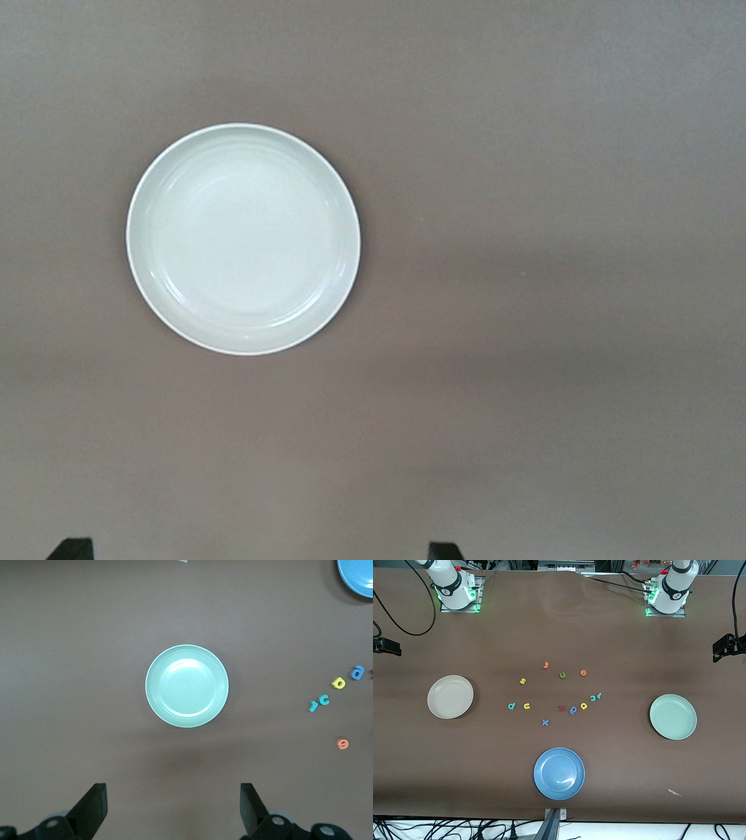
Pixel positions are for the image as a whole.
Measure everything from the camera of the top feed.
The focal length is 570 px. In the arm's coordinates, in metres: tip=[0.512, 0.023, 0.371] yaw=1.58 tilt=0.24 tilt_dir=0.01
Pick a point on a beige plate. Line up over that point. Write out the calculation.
Beige plate: pixel (243, 237)
Where the gripper would land: (286, 270)
Gap right in the picture ≈ -0.038 m
Gap up in the picture ≈ 0.030 m
Picture right, in the arm's axes = (cos(yaw), sin(yaw)) = (cos(1.58), sin(1.58)) = (-0.009, 1.000)
Picture up, in the arm's axes = (-sin(yaw), cos(yaw)) = (-1.000, -0.009)
Move = gap right × picture right + gap up × picture up = -0.038 × (-0.009, 1.000) + 0.030 × (-1.000, -0.009) = (-0.030, -0.038) m
New position = tip + move = (0.512, 0.023) + (-0.030, -0.038) = (0.482, -0.015) m
Distance to move = √((-0.030)² + (-0.038)²) = 0.048 m
Lined up before the move (within 0.02 m)? 0.048 ≥ 0.02, so no
